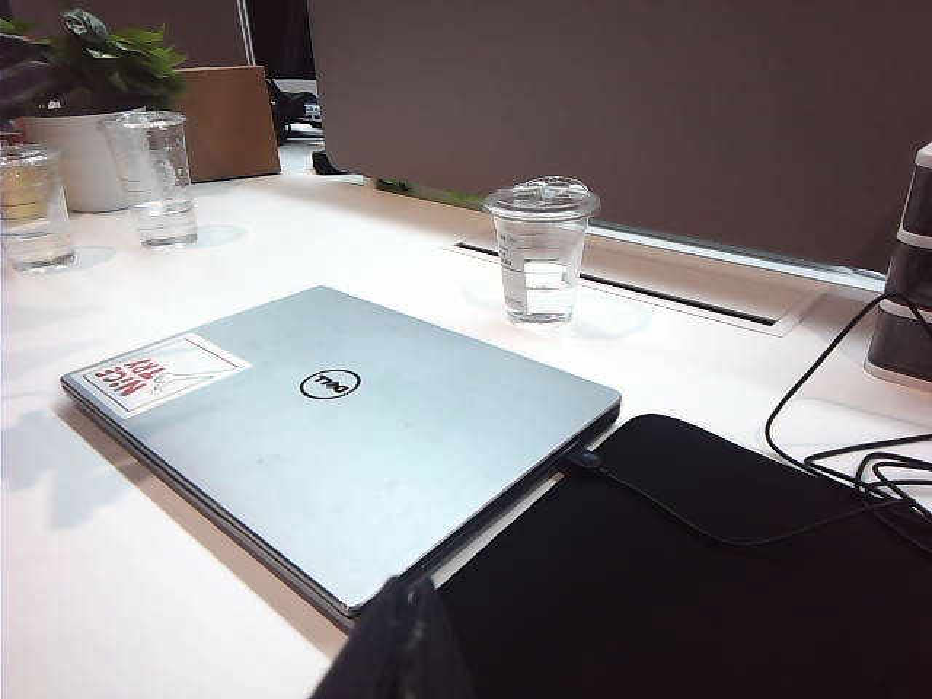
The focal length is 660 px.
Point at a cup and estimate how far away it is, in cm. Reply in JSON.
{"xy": [542, 214], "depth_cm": 51.3}
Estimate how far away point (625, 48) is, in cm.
68.7
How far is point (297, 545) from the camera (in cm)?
31.2
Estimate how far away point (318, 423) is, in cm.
40.5
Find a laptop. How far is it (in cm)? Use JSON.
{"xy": [351, 436], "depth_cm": 39.1}
